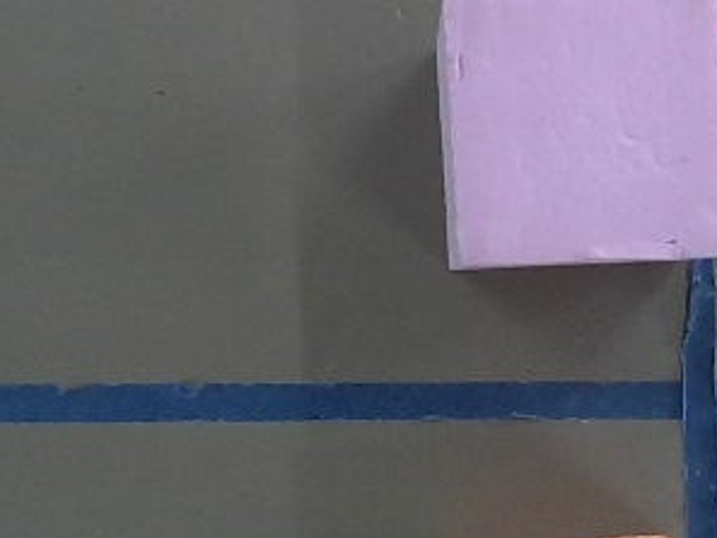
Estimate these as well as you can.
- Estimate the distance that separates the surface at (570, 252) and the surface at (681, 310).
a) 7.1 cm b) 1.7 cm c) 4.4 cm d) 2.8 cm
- a
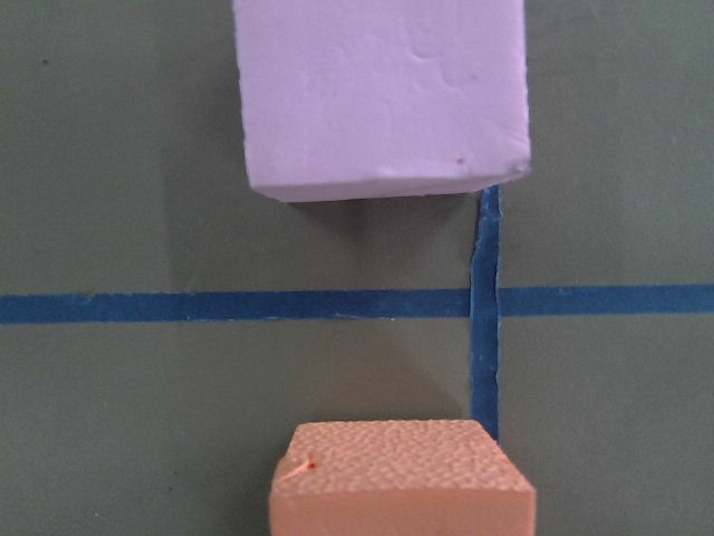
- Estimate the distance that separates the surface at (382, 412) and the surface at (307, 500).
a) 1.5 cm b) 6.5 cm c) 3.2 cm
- b
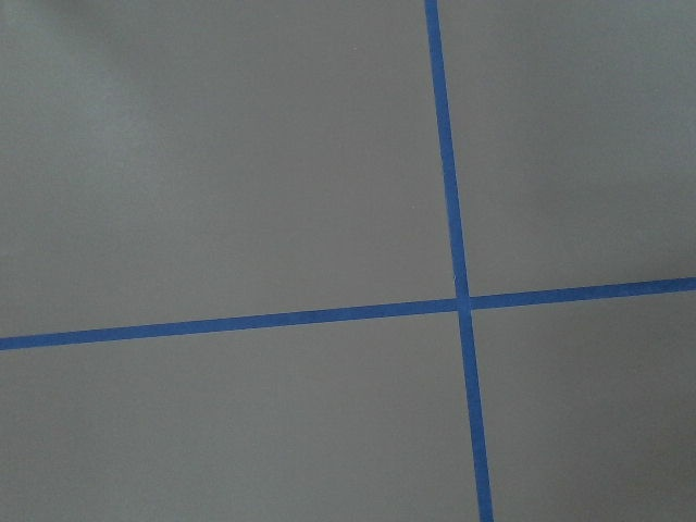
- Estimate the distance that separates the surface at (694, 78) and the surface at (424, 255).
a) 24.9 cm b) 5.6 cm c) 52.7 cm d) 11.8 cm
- a
